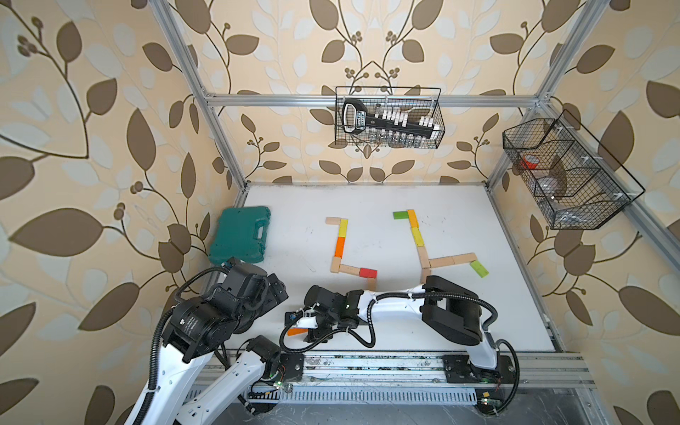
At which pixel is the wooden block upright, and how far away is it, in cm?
(465, 258), 97.8 cm
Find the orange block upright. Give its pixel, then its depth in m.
(339, 250), 0.998 m
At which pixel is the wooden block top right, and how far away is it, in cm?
(440, 261), 96.6 cm
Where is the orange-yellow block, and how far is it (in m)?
(412, 215), 1.101 m
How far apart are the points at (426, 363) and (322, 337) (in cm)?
36.1
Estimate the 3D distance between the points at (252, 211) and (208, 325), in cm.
71.8
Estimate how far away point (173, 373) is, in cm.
38.3
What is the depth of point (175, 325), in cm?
40.1
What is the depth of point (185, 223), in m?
0.865
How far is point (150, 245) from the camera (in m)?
0.719
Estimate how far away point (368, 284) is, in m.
0.912
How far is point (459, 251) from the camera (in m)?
1.001
